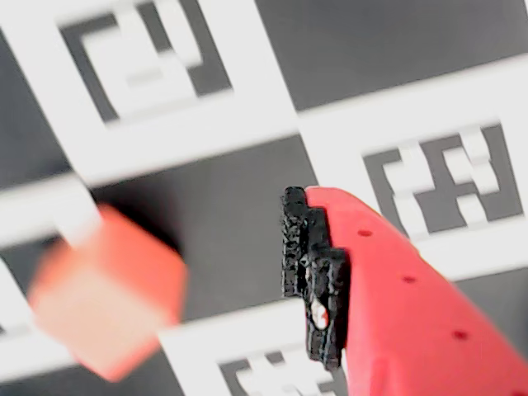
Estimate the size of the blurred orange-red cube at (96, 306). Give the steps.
True span ≈ 3.8 cm
Opposite edges: (63, 344), (157, 240)
Apparent span = √((157 − 63)² + (344 − 240)²) = 140 px
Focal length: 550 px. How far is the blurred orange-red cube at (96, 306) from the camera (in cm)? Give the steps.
Distance = focal length × true span ÷ apparent span = 550 × 3.8 ÷ 140 = 14.9 cm
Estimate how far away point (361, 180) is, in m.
0.150
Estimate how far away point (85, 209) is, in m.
0.156
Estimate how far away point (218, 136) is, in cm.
14.5
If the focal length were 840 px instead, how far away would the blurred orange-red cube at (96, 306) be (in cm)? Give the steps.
Distance = focal length × true span ÷ apparent span = 840 × 3.8 ÷ 140 = 22.8 cm
